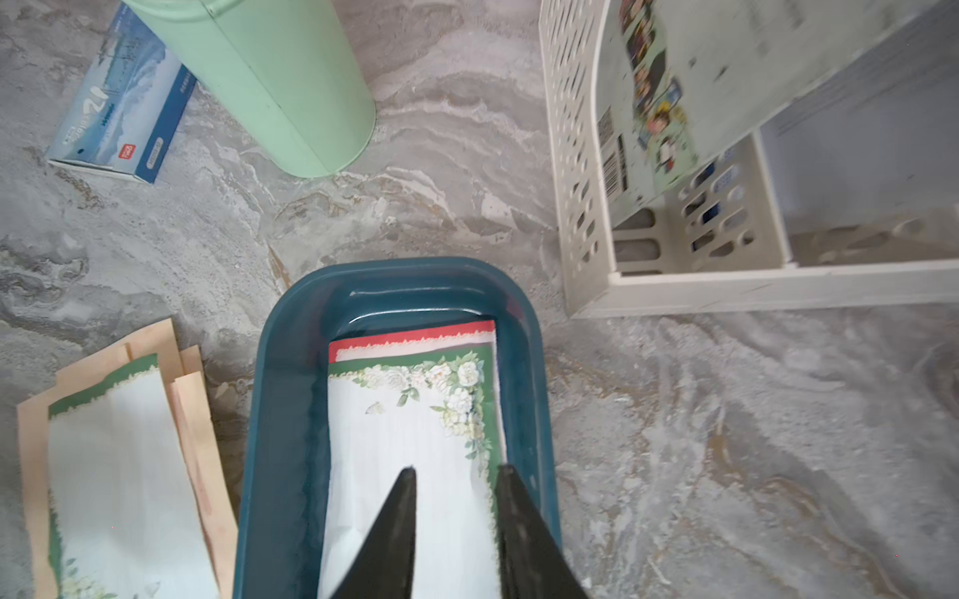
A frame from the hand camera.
**Would the organiser at pixel [581, 207] be to the left of the fingers in this picture? True or false?**
false

**Down or up — which way should the gripper shift in the frame to retreat from the organiser at pixel [581, 207]?**
down

